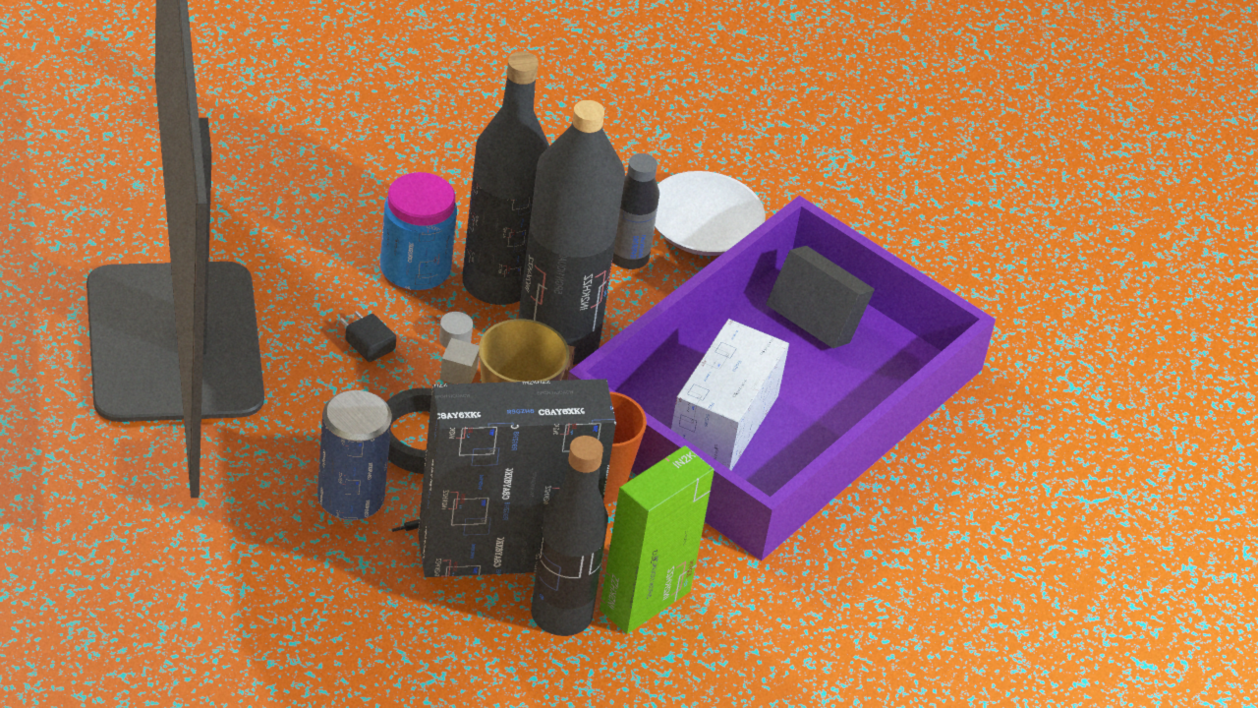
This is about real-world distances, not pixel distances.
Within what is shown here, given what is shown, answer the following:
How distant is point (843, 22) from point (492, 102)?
0.453 meters

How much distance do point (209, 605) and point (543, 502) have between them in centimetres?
33.1

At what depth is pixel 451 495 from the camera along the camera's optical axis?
3014mm

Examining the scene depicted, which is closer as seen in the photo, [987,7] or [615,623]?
[615,623]

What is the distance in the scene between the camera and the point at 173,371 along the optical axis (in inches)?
127.39

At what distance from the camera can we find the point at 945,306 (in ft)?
10.998

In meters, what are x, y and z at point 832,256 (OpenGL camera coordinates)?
(0.218, 0.104, -3.428)

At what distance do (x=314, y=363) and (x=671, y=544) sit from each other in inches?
18.64

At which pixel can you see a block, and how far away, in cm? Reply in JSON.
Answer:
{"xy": [459, 362], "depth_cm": 326.0}

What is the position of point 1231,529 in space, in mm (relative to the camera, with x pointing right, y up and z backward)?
(612, -178, -3260)

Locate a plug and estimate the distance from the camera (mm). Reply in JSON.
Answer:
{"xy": [370, 336], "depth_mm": 3282}

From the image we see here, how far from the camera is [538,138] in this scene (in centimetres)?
324.0

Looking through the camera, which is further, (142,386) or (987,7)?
(987,7)

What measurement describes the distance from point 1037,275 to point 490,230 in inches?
24.42

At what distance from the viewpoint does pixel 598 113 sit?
312.7cm

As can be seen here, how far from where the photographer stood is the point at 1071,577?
3.188m

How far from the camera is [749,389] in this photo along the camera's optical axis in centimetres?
320.8

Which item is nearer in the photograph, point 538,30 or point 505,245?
point 505,245

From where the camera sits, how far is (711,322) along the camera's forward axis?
338.4 cm
